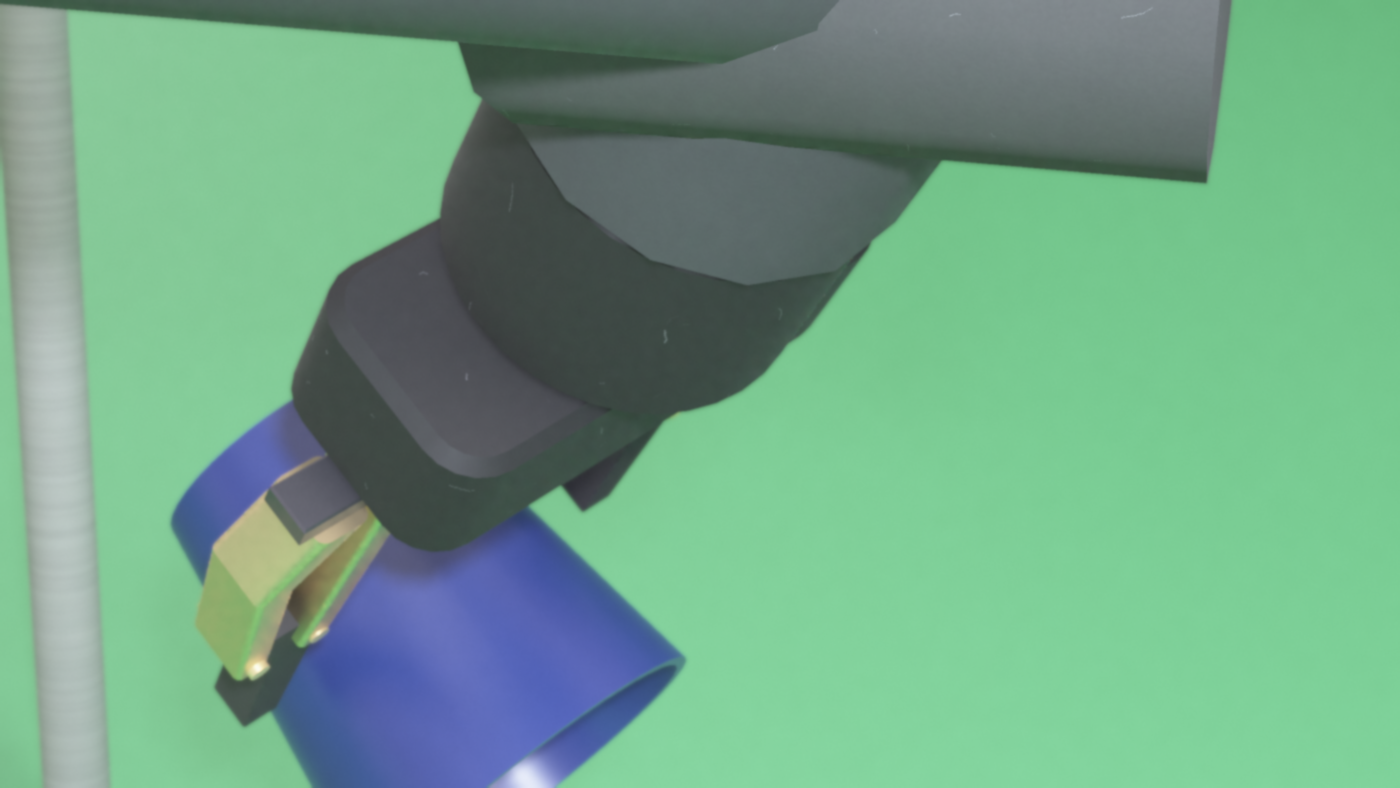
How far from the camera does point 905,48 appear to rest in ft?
1.103

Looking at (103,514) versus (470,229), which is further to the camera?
(103,514)

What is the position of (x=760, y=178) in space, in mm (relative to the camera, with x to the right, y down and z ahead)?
(9, -32, 383)

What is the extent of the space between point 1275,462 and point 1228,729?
0.375 m

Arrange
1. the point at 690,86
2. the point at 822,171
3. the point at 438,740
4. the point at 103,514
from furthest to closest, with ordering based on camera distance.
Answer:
the point at 103,514 → the point at 438,740 → the point at 822,171 → the point at 690,86

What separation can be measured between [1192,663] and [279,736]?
465 millimetres

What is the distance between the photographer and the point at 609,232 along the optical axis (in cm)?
40.7

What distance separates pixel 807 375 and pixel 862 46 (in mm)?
1372

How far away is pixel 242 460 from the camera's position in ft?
1.901

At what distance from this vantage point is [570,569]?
58.4 cm

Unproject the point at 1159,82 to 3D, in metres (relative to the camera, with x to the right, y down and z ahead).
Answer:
(0.060, -0.041, 0.332)

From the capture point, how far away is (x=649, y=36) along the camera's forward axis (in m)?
0.326

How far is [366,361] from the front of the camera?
44.0 centimetres

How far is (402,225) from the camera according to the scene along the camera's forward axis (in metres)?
2.012

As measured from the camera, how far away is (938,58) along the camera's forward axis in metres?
0.337

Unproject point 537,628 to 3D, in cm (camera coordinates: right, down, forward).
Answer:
(-3.6, 5.2, 56.5)

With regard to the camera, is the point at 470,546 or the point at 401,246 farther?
the point at 470,546

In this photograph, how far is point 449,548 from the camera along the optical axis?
1.520 feet

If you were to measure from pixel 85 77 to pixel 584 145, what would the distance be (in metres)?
2.152

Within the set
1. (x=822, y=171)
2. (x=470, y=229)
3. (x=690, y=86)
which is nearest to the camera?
(x=690, y=86)

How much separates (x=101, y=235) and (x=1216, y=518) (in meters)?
0.917

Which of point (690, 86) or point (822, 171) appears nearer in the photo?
point (690, 86)
